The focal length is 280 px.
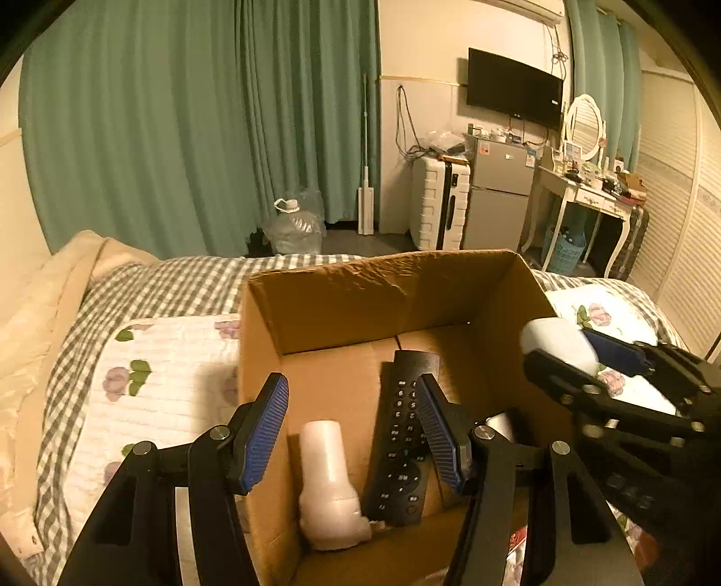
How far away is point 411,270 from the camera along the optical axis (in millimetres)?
197

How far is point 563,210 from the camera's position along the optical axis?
1235mm

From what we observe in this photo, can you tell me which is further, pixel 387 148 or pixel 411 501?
pixel 387 148

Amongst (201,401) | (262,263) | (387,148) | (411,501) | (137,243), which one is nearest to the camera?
(411,501)

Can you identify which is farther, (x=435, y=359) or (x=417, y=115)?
(x=417, y=115)

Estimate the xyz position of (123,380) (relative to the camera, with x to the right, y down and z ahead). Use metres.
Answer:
(-0.246, 0.078, 0.217)

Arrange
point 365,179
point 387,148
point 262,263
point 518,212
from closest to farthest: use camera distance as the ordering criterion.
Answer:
point 262,263
point 518,212
point 387,148
point 365,179

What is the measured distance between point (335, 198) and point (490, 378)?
190.7 centimetres

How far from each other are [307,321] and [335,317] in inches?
0.89

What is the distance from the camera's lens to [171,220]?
1.01 m

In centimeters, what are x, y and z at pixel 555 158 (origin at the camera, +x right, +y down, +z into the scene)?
(133.0, -97.5, 123.8)

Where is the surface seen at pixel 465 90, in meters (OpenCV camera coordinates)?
(0.738, -1.405, 1.266)

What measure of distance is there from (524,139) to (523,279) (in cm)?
194.7

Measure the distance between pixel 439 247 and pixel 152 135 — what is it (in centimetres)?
162.9

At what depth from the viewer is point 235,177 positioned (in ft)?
5.05

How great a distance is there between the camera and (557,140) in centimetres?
128.0

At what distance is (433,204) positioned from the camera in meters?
1.42

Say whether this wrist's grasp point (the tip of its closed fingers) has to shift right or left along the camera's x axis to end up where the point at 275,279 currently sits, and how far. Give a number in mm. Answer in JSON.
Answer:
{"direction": "left", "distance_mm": 48}

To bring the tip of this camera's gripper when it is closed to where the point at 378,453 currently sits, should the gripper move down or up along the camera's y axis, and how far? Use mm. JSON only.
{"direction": "down", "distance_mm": 79}

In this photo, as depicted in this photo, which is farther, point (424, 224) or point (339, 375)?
point (424, 224)

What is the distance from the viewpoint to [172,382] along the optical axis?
227 millimetres

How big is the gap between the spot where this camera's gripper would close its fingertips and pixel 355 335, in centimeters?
11.8

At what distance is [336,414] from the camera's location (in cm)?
22.3

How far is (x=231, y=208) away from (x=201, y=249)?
418mm

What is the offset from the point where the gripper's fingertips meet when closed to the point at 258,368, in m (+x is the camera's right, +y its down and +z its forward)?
(-0.057, 0.002, 0.033)

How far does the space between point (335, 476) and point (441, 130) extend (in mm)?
1919

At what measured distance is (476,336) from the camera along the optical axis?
0.27 metres
